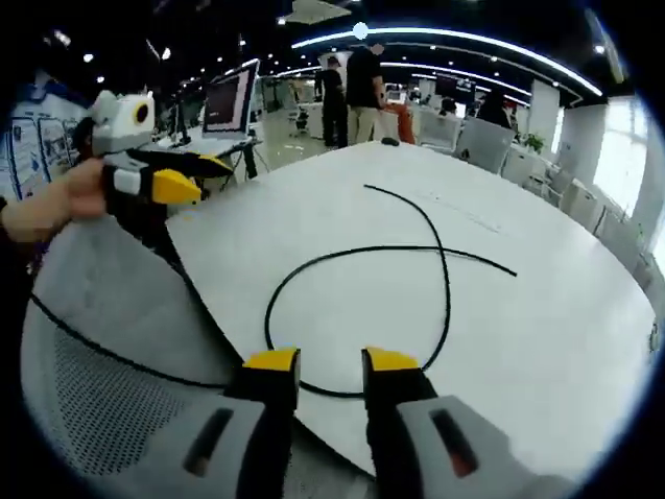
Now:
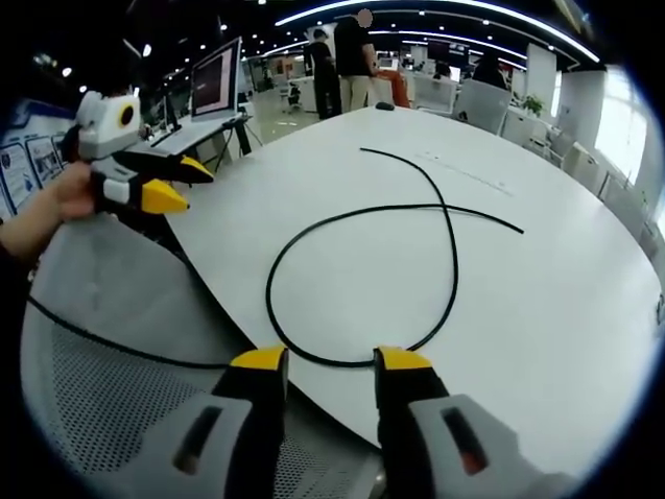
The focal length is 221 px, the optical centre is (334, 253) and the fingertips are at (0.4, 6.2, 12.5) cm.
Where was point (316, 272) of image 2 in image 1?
[315, 305]
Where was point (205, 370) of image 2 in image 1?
[200, 388]
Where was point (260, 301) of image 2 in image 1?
[259, 329]
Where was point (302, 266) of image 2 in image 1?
[301, 299]
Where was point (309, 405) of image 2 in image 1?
[304, 432]
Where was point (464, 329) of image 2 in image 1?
[455, 365]
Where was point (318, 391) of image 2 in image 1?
[314, 419]
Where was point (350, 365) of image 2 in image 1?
[344, 396]
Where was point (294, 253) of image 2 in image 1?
[294, 285]
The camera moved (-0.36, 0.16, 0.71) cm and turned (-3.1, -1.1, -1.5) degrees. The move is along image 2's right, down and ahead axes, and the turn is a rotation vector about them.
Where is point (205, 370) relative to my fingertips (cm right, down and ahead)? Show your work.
In image 1: (200, 388)
Lens distortion: too large to triangulate
Estimated depth ≈ 19.8 cm
Right of the camera ≈ -15.0 cm
Down from the camera ≈ 13.6 cm
Offset = (right, down, depth) - fingertips = (-15.0, 13.6, 19.8) - (0.4, 6.2, 12.5) = (-15.4, 7.4, 7.3) cm
If I closed now, would that point be between the fingertips? no
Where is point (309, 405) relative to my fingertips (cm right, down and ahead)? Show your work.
In image 1: (304, 432)
Lens distortion: too large to triangulate
Estimated depth ≈ 19.4 cm
Right of the camera ≈ -2.7 cm
Down from the camera ≈ 16.3 cm
Offset = (right, down, depth) - fingertips = (-2.7, 16.3, 19.4) - (0.4, 6.2, 12.5) = (-3.1, 10.1, 6.9) cm
If I closed now, would that point be between the fingertips? no
